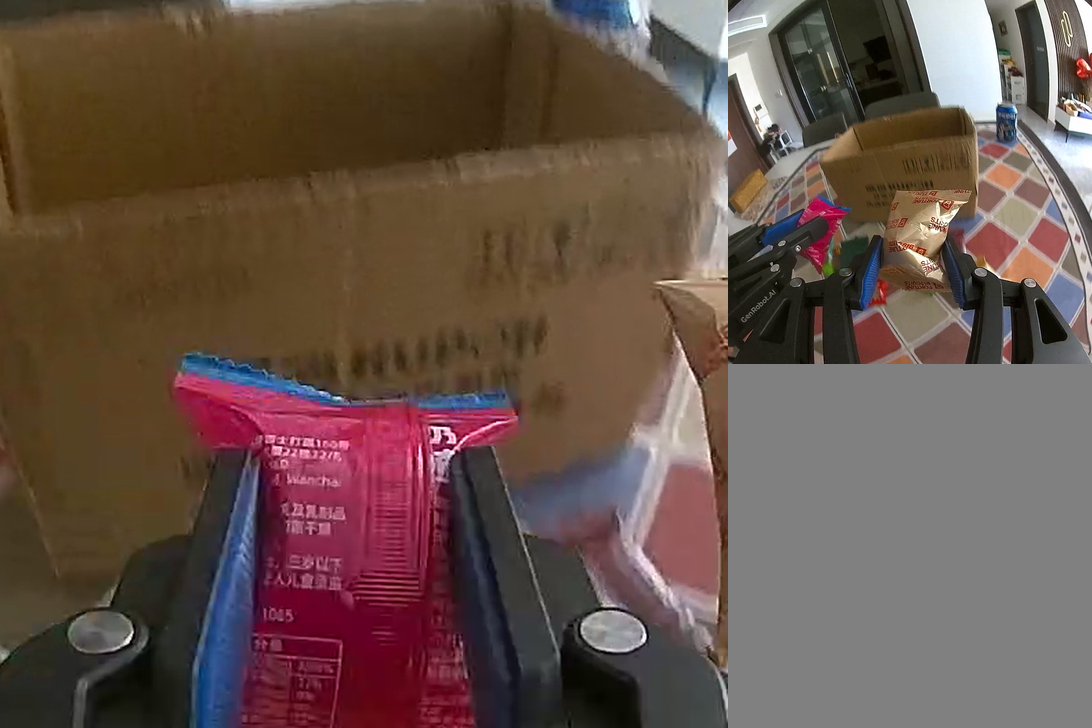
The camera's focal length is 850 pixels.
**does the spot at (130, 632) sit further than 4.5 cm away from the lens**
yep

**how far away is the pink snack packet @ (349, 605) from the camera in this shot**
~11.6 cm

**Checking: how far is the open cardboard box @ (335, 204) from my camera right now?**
~20.6 cm

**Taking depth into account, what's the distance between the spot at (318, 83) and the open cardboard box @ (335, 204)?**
~15.1 cm

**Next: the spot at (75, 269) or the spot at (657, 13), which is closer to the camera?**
the spot at (75, 269)

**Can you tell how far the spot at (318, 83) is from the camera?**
~33.6 cm

